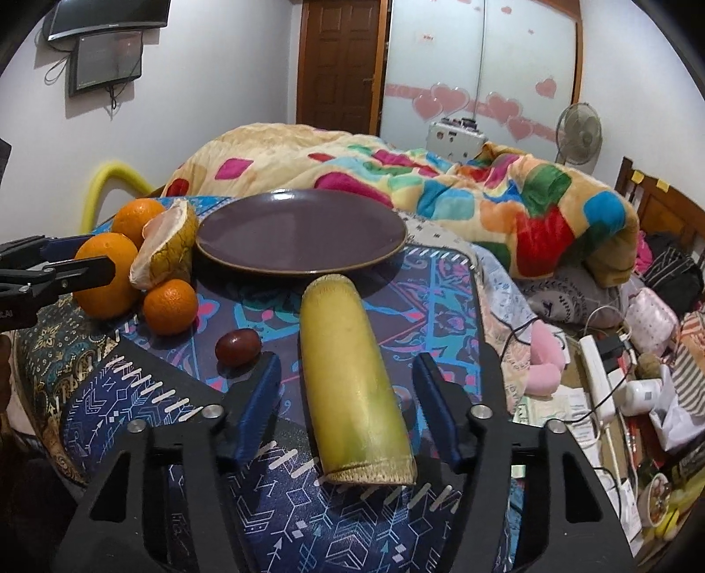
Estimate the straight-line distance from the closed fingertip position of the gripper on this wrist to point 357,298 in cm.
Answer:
3.7

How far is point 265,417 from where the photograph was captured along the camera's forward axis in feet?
0.283

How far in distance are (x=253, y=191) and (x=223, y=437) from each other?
21.55 inches

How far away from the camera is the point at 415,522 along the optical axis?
78 mm

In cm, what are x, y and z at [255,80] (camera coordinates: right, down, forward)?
(-73.8, -175.6, 166.8)

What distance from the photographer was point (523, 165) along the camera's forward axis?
0.551 metres

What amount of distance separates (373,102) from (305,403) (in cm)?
208.3

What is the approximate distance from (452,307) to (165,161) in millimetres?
1673

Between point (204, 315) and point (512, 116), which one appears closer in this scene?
point (204, 315)

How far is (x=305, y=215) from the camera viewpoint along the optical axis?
28.4cm

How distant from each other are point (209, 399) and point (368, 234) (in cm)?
19.5

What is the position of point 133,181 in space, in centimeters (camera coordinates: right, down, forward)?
(-106.8, -56.2, 99.0)

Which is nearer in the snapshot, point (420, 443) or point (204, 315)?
point (420, 443)

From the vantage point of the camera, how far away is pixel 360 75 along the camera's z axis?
1955mm

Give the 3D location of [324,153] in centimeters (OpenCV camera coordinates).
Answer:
(-5.4, -36.9, 65.9)

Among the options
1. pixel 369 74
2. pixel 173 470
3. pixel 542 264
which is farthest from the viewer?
pixel 369 74

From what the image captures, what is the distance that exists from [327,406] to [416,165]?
93.2 centimetres

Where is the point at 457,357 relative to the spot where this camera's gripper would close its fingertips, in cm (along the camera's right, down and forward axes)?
(6.6, 0.2, 1.9)

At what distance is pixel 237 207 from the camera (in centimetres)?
27.5

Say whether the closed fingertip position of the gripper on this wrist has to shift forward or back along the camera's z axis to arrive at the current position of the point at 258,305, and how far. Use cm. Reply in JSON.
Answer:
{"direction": "forward", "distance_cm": 4.6}

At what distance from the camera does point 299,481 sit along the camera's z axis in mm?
91

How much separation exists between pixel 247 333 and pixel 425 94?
208.7 centimetres

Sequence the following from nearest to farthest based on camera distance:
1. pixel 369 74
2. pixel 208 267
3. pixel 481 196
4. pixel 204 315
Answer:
pixel 204 315 < pixel 208 267 < pixel 481 196 < pixel 369 74

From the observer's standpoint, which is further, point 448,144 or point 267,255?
point 448,144

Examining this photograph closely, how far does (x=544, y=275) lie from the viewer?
419 mm

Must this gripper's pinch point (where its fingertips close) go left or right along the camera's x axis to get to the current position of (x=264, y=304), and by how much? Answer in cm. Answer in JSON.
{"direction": "left", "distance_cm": 5.4}

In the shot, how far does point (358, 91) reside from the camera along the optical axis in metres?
2.066
